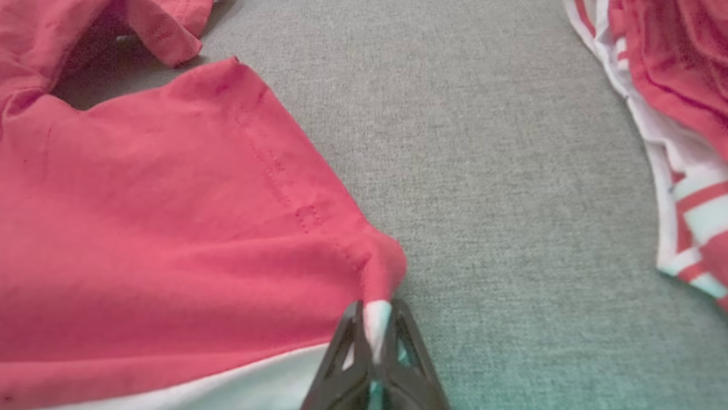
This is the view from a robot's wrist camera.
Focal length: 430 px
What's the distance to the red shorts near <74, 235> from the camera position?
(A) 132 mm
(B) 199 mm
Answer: (A)
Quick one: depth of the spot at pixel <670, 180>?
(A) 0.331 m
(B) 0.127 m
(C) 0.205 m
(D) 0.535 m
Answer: (B)
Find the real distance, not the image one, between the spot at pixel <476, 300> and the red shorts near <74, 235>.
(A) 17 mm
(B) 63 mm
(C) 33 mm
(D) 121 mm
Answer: (D)
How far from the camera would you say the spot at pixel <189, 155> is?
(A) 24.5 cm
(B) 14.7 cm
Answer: (B)
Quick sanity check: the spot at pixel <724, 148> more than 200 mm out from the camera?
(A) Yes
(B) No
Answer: (B)
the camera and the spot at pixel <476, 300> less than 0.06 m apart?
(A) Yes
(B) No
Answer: (B)
